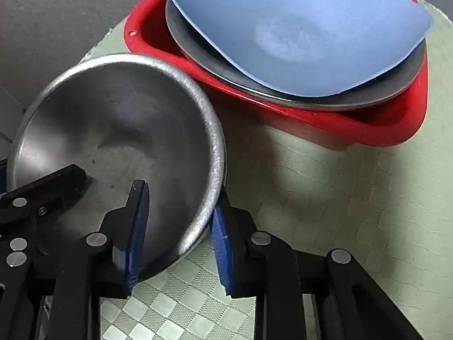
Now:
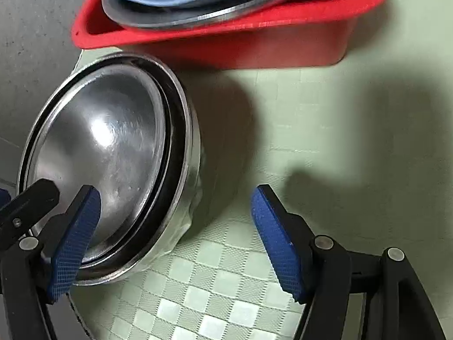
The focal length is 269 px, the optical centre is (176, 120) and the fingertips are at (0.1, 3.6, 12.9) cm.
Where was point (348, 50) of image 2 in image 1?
[353, 144]
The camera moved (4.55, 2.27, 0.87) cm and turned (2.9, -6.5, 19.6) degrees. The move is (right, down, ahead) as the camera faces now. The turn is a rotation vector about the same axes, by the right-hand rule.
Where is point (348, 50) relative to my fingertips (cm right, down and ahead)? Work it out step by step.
Match in image 1: (353, 144)
Lens distortion: too large to triangulate
Depth by eye ≈ 17.2 cm
Right of the camera ≈ 13.4 cm
Down from the camera ≈ -5.4 cm
Offset = (right, down, depth) − fingertips = (13.4, -5.4, 17.2) − (0.1, 3.6, 12.9) = (13.3, -9.0, 4.3) cm
Is that point where the fingertips would close? no
